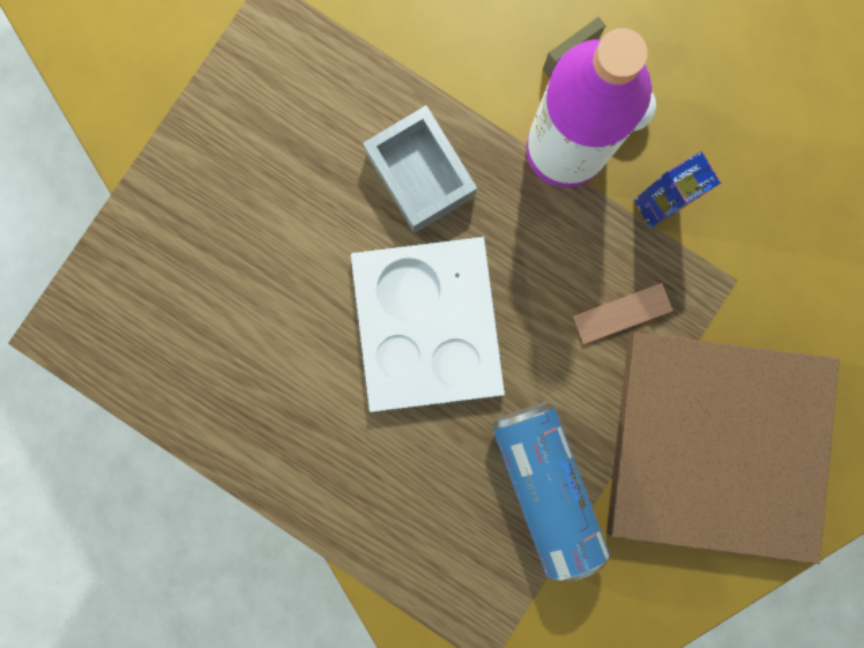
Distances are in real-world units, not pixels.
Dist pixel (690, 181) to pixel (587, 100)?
~115 mm
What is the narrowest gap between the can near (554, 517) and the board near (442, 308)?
~17 mm
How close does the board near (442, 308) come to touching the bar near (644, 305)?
~67 mm
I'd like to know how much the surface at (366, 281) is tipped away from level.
~0 deg
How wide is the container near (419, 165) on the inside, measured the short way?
~45 mm
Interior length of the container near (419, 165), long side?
~65 mm
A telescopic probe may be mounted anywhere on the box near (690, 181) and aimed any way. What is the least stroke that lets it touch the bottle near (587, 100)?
~38 mm
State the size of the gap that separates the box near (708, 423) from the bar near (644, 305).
~5 mm
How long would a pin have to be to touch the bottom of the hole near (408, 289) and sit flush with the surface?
~9 mm
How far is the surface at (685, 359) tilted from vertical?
~90 deg
